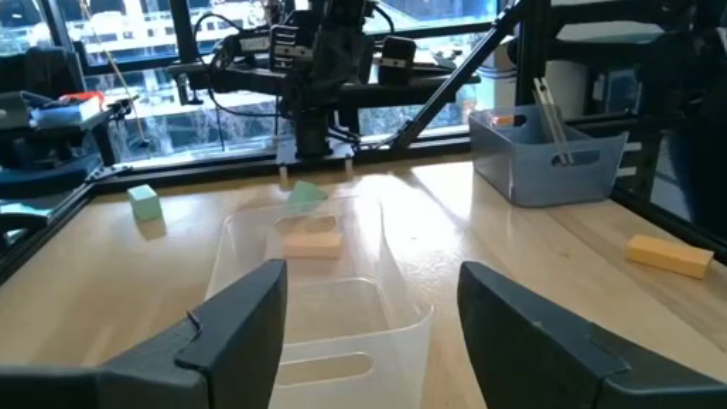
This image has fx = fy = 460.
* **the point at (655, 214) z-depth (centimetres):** 53.1
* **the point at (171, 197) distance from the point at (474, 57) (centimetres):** 52.8
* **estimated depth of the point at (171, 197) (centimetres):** 69.8
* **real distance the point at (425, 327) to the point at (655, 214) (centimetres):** 40.1
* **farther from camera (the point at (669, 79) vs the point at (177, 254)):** point at (669, 79)
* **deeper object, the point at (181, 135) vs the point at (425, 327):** point at (181, 135)
